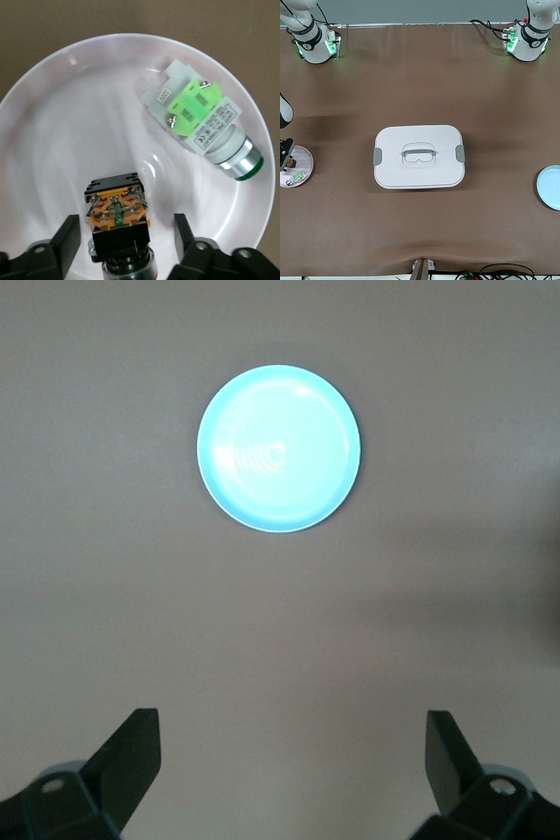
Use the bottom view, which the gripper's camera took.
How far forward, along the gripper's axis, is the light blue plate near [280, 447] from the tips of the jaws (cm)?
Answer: 37.5
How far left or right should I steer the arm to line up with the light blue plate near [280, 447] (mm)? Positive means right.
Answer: -37
